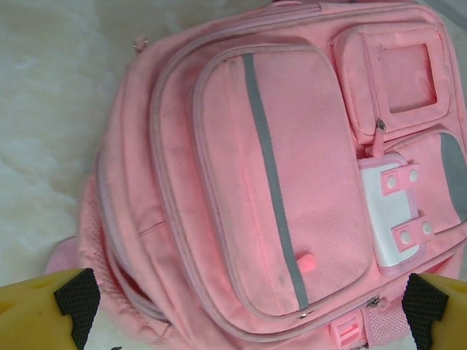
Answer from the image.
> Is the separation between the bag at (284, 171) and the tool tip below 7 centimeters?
no
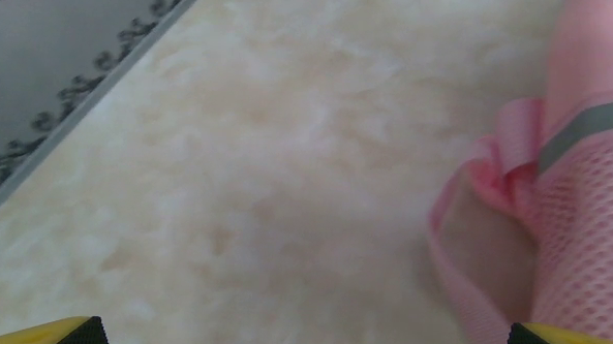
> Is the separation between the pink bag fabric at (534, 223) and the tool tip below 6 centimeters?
no
